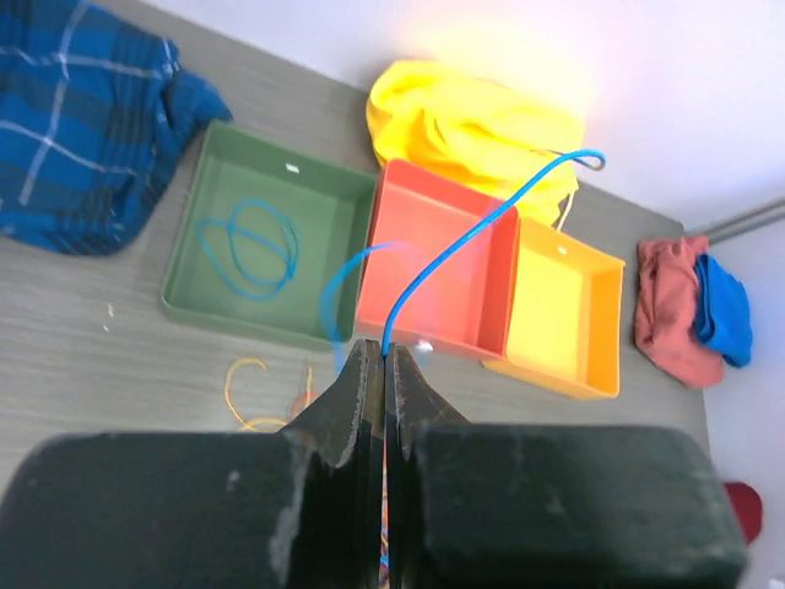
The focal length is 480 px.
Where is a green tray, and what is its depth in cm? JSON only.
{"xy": [325, 196], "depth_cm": 58.2}
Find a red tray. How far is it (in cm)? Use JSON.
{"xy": [459, 309], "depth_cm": 61.2}
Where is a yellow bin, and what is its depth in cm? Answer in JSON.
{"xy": [562, 340], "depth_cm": 67.8}
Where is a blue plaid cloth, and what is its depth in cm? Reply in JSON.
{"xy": [102, 111], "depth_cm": 47.4}
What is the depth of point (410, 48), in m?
0.583
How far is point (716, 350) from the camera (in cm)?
71.1
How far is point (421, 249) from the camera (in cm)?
60.7
